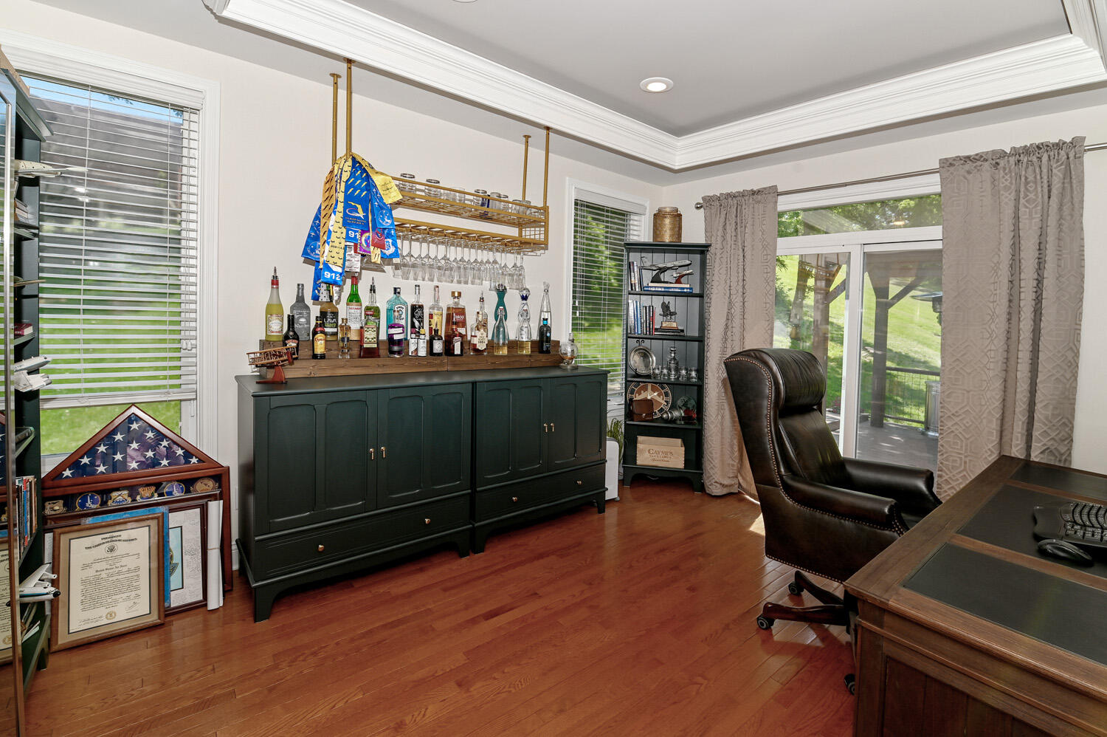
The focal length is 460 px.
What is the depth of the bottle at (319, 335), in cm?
220.7
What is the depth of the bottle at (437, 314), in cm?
272.0
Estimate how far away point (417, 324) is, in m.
2.50
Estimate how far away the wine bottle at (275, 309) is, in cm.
221.6
